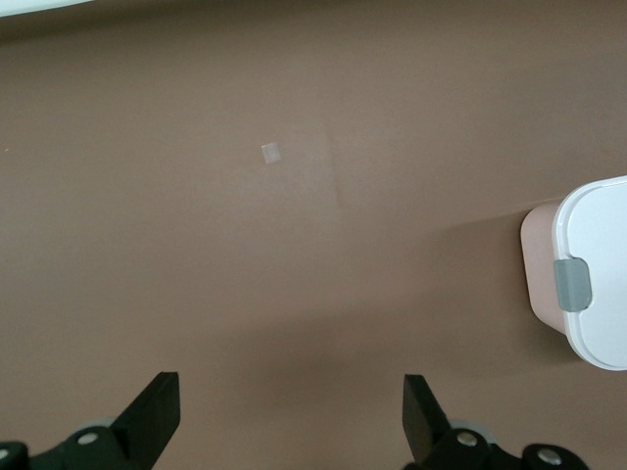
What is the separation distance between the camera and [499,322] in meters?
0.615

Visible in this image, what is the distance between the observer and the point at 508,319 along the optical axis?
61.5 centimetres

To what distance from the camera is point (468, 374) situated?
0.616 meters

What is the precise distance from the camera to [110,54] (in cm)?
57.9

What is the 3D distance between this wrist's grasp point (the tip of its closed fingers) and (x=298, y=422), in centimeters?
51.9

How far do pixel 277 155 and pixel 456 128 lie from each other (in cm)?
28.2

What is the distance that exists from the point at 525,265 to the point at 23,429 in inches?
33.57

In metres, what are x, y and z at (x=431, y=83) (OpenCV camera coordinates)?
(0.178, -0.241, 0.585)

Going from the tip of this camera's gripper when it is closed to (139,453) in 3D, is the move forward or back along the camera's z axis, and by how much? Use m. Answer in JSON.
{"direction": "back", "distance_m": 0.043}

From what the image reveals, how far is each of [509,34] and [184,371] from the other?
73.8 cm

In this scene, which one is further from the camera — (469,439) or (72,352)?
(72,352)

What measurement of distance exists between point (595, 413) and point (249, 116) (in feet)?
2.455

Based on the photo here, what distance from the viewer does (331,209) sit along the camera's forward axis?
597mm

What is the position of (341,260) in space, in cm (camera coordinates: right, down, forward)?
(3.9, 3.4, 60.3)

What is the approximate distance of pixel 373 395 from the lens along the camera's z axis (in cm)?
62.1

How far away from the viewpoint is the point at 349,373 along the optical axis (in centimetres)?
61.7

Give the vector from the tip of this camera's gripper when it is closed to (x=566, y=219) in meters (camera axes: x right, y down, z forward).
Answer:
(0.309, -0.085, 0.285)

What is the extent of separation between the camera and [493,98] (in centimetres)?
59.3

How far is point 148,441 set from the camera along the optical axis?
12.6 centimetres

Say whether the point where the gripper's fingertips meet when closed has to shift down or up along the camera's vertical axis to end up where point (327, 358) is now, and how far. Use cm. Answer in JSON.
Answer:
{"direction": "down", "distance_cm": 13.2}

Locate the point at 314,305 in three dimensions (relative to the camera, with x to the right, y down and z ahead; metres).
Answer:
(-0.003, 0.105, 0.608)

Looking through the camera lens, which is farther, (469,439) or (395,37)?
(395,37)

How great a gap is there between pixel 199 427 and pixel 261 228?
1.131 feet

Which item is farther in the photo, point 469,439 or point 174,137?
point 174,137

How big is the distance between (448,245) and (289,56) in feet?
1.262
